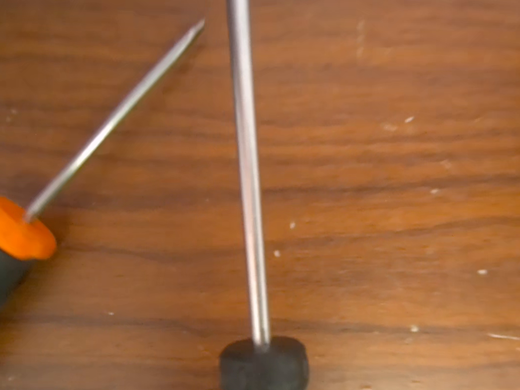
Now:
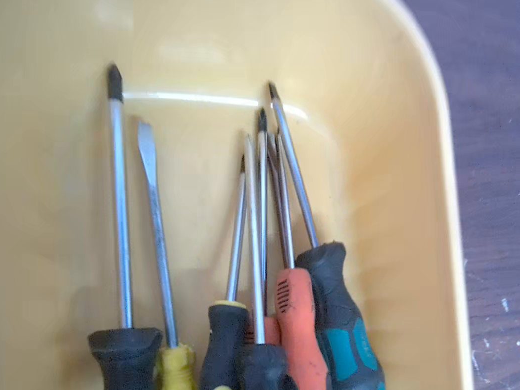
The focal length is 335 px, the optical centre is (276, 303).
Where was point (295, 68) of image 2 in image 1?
out of view
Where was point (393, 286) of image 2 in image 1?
out of view
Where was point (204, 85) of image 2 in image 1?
out of view
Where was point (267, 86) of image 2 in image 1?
out of view
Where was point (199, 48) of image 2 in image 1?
out of view
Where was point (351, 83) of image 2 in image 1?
out of view
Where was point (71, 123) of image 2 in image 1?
out of view
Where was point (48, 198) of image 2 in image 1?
out of view
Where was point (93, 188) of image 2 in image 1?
out of view
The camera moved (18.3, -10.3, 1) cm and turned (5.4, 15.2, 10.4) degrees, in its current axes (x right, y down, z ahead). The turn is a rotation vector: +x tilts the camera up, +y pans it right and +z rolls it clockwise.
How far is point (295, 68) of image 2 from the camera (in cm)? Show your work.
Match in image 1: out of view, so can't triangulate
Depth ≈ 16.0 cm
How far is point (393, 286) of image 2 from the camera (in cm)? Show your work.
Match in image 1: out of view, so can't triangulate
Depth ≈ 17.2 cm
